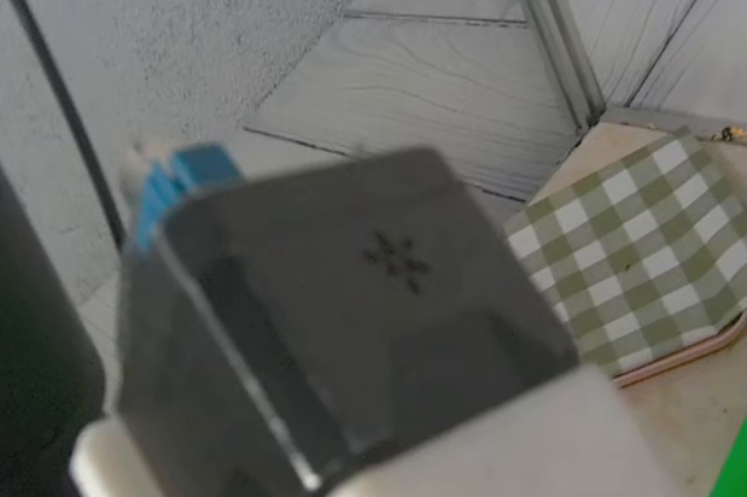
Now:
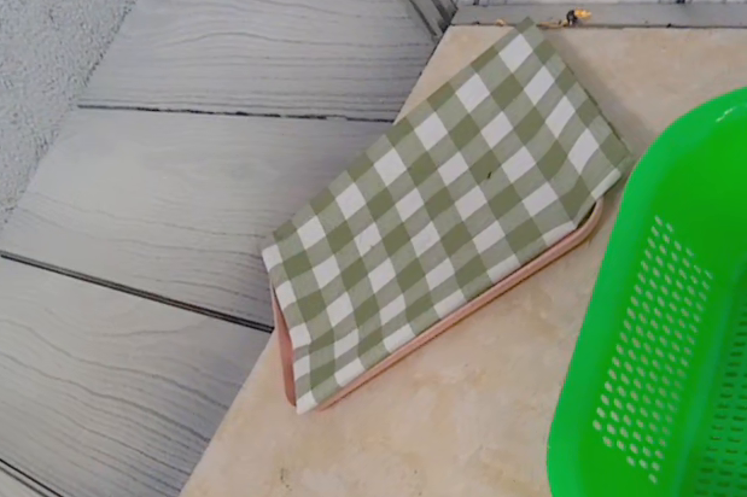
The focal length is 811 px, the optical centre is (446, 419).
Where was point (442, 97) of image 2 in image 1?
[587, 185]
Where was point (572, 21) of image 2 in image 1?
[728, 137]
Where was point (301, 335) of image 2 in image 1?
hidden
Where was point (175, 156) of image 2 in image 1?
hidden
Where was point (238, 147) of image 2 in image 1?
hidden
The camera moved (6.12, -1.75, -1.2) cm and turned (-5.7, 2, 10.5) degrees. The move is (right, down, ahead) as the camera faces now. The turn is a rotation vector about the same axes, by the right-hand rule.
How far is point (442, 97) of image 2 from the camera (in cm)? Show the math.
Same point in image 1: (587, 185)
Lens distortion: small, but non-square pixels can throw off triangulation
Depth by eye ~ 71.4 cm
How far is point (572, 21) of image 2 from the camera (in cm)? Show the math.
Same point in image 1: (728, 137)
Lens distortion: small, but non-square pixels can throw off triangulation
Depth by eye ~ 70.5 cm
